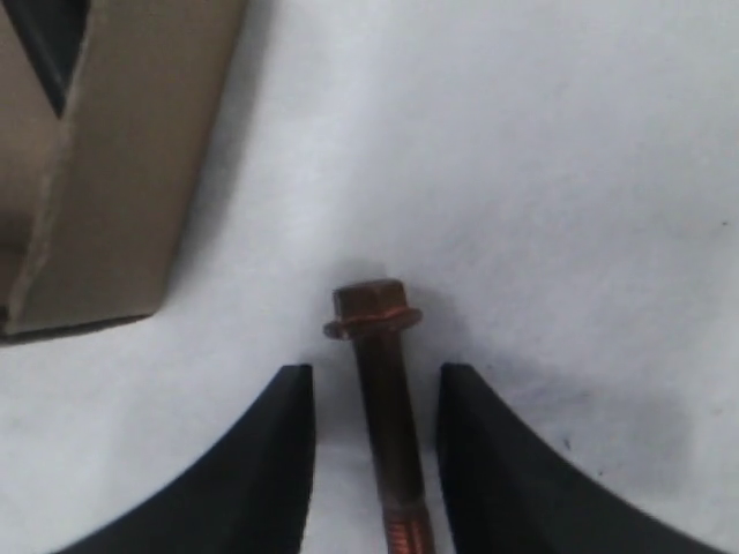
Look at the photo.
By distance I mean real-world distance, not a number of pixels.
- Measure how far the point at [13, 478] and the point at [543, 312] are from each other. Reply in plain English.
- Straight-line distance, the point at [13, 478] to the point at [543, 312]: 5.0 in.
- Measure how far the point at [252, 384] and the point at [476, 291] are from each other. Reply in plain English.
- Straight-line distance, the point at [252, 384] to the point at [476, 291]: 2.1 in.
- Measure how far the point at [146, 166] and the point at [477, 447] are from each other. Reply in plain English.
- Straight-line distance, the point at [146, 166] to the point at [477, 447]: 2.8 in.
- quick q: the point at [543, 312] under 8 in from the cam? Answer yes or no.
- Yes.
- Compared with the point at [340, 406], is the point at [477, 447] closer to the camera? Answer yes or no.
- Yes.
